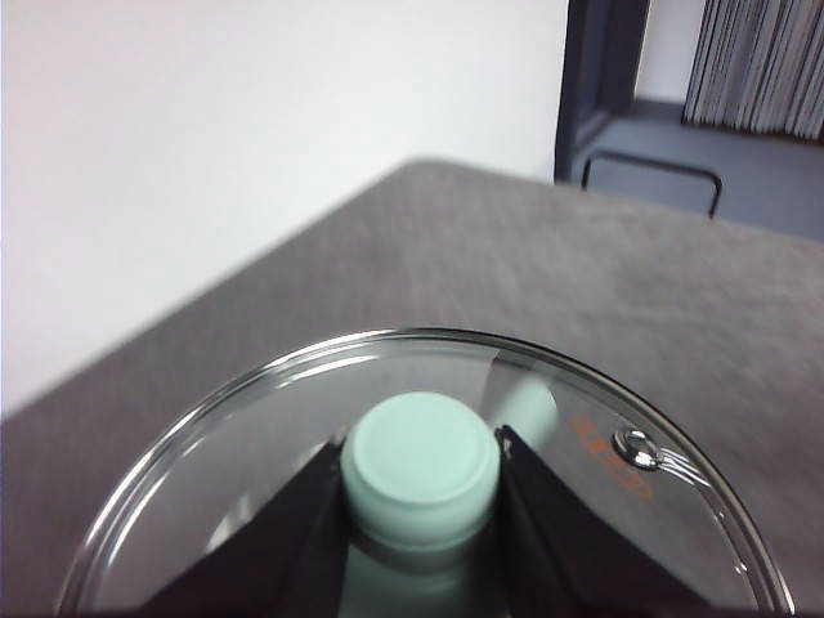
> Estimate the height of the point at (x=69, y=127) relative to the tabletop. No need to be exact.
200 millimetres.
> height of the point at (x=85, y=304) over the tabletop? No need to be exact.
53 millimetres.
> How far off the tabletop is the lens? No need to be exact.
370 millimetres.
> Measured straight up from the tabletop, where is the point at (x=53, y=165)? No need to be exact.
176 millimetres.
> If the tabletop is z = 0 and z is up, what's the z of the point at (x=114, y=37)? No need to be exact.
255 millimetres.
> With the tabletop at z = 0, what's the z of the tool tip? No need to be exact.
271 millimetres.
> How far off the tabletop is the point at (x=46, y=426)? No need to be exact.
0 millimetres.
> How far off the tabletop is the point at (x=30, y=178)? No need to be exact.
173 millimetres.
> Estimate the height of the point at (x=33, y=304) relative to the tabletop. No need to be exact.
76 millimetres.
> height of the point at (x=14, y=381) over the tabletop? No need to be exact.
21 millimetres.
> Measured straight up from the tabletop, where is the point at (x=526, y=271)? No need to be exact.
0 millimetres.
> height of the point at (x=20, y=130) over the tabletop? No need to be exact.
209 millimetres.
